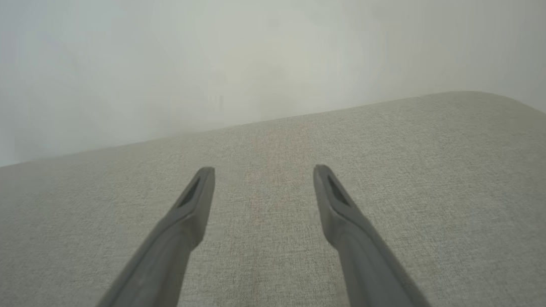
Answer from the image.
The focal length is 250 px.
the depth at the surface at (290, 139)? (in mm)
That's 319 millimeters.
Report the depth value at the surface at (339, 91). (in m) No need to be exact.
Somewhere near 0.53 meters.
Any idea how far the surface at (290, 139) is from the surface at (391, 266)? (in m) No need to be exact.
It comes to 0.26 meters.
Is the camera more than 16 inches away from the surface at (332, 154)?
No.
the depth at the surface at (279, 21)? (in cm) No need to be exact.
It's 47 centimeters away.
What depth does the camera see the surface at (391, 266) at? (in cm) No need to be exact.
Looks like 6 centimeters.
